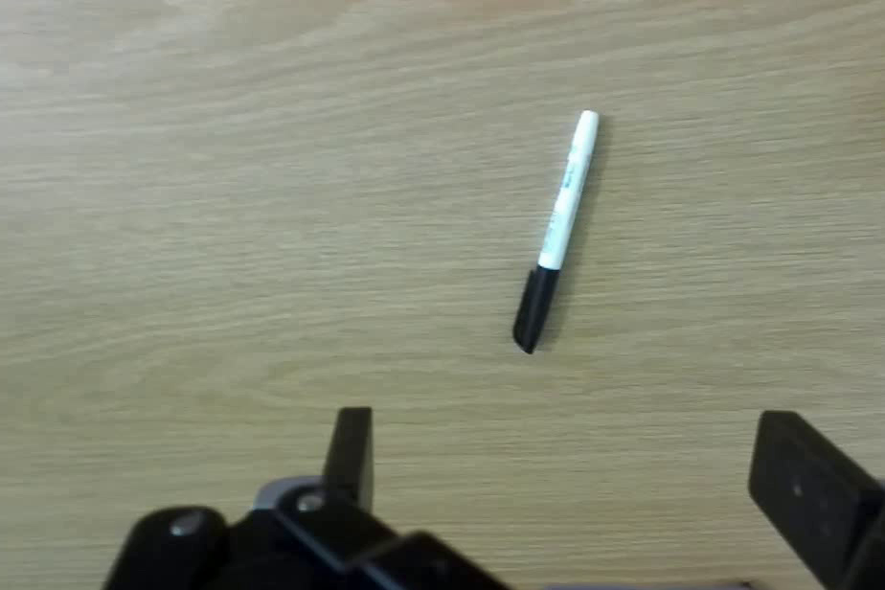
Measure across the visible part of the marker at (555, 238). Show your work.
Physical size ≈ 13.7 cm
Opposite edges: (521, 349), (595, 112)
Size in pixels = √((595 − 521)² + (349 − 112)²) = 248 px
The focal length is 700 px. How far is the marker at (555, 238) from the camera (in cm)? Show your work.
Depth = focal length × physical size ÷ size in pixels = 700 × 13.7 ÷ 248 = 38.7 cm
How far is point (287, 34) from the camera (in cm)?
36.7
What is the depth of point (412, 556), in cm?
9.3
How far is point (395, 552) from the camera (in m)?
0.095
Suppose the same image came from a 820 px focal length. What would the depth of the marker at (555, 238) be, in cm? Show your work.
Depth = focal length × physical size ÷ size in pixels = 820 × 13.7 ÷ 248 = 45.3 cm
